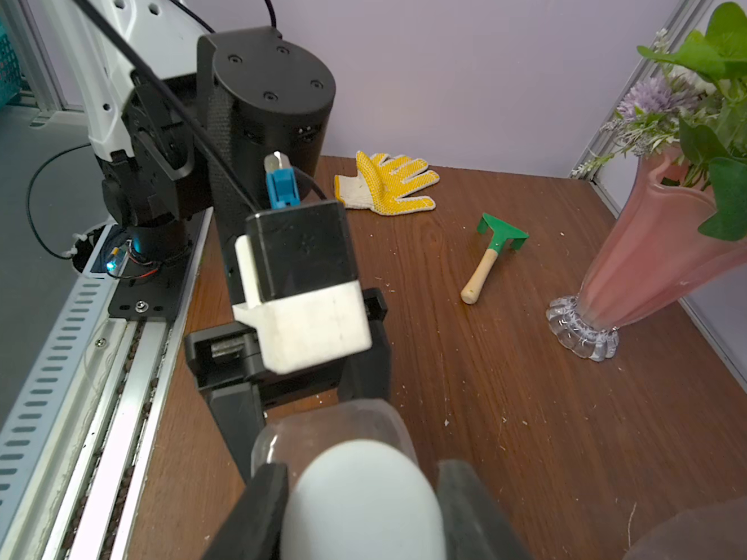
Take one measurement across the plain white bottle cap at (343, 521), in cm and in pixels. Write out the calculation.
Physical size ≈ 3.2 cm
Opposite edges: (283, 521), (441, 521)
Size in the image = 441 - 283 = 158 px
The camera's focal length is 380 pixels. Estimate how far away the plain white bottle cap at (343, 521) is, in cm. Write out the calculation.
Depth = focal length · physical size / size in the image = 380 · 3.2 / 158 = 7.7 cm
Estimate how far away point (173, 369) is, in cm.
40.5
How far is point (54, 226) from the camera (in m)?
0.50
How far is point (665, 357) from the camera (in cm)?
52.1
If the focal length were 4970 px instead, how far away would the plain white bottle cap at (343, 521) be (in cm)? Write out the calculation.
Depth = focal length · physical size / size in the image = 4970 · 3.2 / 158 = 100.7 cm
